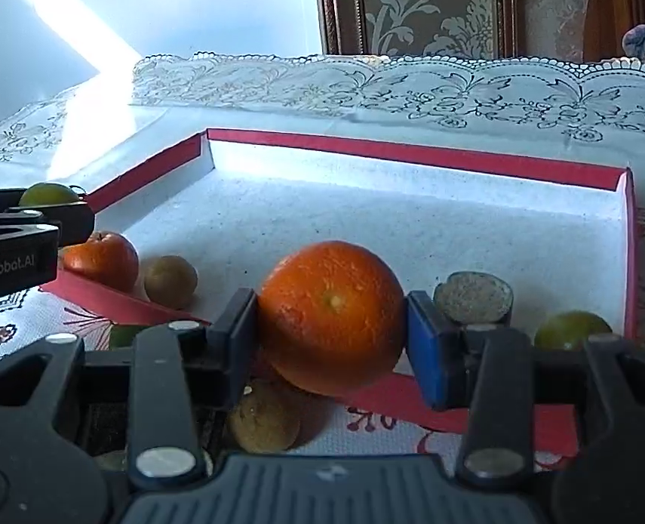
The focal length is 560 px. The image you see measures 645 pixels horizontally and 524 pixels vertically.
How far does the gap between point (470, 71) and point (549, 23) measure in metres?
0.684

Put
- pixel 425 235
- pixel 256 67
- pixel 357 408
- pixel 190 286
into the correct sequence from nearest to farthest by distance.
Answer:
1. pixel 357 408
2. pixel 190 286
3. pixel 425 235
4. pixel 256 67

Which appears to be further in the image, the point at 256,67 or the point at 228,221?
the point at 256,67

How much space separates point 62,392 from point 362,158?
32.6cm

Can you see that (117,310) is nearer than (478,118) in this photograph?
Yes

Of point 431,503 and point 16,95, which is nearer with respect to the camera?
point 431,503

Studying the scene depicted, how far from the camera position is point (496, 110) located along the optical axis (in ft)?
1.633

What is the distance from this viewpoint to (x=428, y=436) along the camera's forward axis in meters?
0.212

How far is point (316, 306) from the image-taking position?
134mm

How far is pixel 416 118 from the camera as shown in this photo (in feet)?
1.621

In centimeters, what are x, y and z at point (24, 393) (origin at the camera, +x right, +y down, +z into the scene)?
(-4.6, 2.2, 7.8)

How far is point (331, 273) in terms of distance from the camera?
13.9 centimetres

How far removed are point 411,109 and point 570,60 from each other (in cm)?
86.6

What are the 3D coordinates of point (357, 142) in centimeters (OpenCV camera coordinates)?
(2.4, -8.2, 37.9)

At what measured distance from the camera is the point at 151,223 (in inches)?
14.89

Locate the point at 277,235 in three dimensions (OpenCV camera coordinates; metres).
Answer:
(-0.028, -0.016, 0.350)

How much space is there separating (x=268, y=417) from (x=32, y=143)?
498mm

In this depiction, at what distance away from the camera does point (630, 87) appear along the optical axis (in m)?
0.511

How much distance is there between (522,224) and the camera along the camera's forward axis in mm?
323

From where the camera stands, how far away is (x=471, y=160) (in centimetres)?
34.3

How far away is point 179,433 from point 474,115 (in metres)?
0.477

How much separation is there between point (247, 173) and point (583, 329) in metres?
0.291

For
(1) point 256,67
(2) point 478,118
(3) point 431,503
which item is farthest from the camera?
(1) point 256,67
